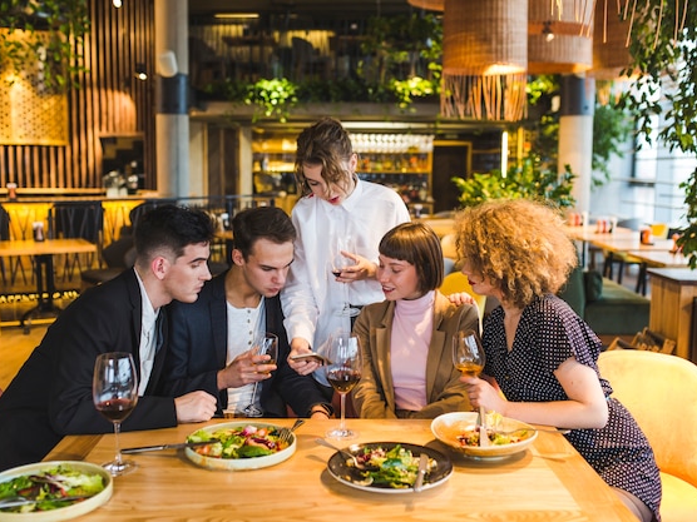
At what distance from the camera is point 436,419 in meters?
2.27

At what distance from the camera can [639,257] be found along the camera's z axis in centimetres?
702

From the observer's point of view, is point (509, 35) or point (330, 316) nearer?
point (330, 316)

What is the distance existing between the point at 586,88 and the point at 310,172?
933 cm

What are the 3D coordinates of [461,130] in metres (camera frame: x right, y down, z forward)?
(2.03, -2.33, 14.24)

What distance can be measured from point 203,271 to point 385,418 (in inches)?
30.7

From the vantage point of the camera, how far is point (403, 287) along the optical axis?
2.80m

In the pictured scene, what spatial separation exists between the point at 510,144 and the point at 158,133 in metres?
5.96

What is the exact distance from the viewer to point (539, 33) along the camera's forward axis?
572 cm

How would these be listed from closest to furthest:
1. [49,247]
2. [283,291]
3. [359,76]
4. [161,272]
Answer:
[161,272]
[283,291]
[49,247]
[359,76]

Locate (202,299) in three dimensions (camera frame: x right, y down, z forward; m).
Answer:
(-0.53, 0.14, 2.89)

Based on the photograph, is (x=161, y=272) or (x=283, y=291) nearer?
(x=161, y=272)

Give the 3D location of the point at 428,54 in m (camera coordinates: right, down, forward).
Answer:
(1.20, -3.11, 11.98)

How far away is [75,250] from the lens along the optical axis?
798 cm

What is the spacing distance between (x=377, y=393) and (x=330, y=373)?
2.32 feet

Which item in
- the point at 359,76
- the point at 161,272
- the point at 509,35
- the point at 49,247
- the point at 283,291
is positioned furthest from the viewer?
the point at 359,76

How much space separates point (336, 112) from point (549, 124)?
3.38 m

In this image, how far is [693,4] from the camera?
3.90 m

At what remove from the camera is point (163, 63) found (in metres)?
11.0

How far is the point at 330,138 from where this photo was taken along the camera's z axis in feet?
10.1

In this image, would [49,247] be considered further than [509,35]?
Yes

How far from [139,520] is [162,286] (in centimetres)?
94

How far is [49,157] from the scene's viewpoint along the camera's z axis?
561 inches
